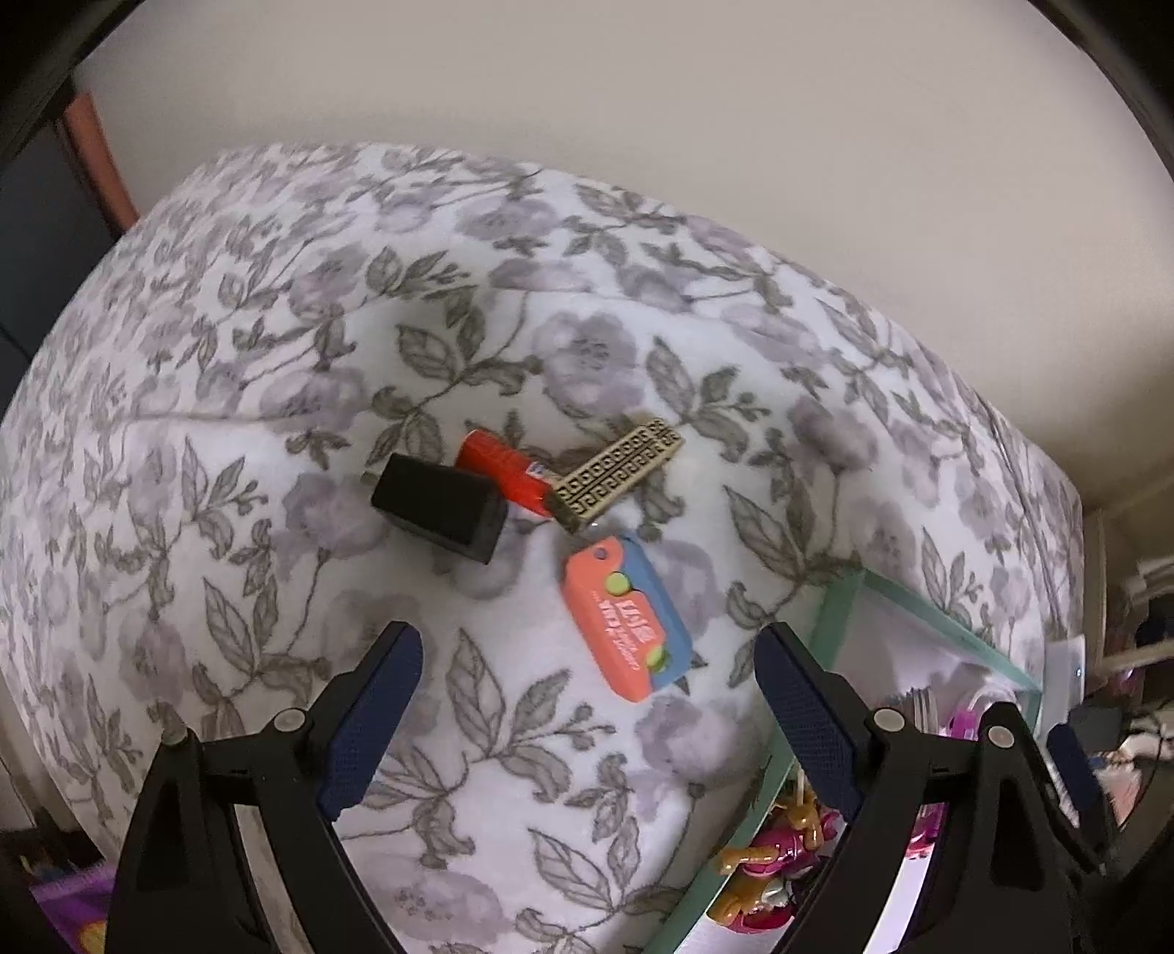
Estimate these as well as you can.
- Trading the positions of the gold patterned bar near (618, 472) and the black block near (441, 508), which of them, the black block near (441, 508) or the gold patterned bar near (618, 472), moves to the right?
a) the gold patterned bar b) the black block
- b
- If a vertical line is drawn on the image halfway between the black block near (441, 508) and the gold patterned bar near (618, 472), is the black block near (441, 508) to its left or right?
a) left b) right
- a
